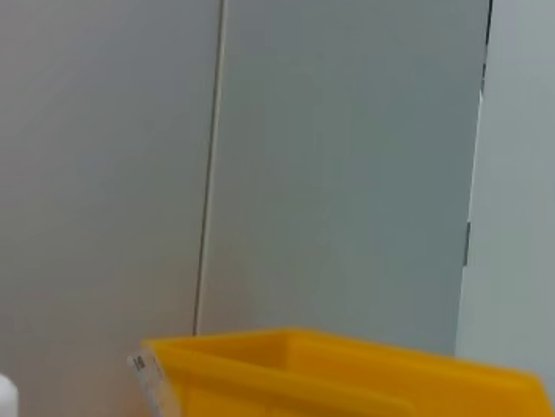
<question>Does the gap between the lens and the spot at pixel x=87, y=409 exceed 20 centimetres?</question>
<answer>yep</answer>
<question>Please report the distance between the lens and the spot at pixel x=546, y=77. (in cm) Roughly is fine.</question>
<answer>about 92 centimetres</answer>
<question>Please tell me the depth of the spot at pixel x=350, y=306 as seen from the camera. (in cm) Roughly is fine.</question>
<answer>about 78 centimetres</answer>
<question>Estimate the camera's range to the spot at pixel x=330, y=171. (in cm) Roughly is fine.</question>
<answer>about 74 centimetres</answer>
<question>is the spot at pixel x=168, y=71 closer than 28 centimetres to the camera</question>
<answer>nope</answer>
